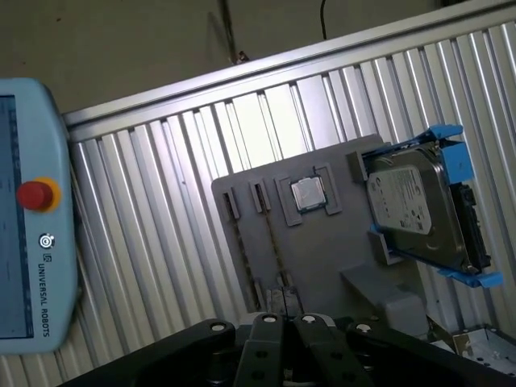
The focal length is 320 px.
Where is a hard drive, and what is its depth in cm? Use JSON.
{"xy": [422, 201], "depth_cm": 25.6}
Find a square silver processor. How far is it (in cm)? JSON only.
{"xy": [307, 189], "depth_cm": 35.6}
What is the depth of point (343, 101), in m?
0.373
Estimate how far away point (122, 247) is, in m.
0.372
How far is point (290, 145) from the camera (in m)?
0.372
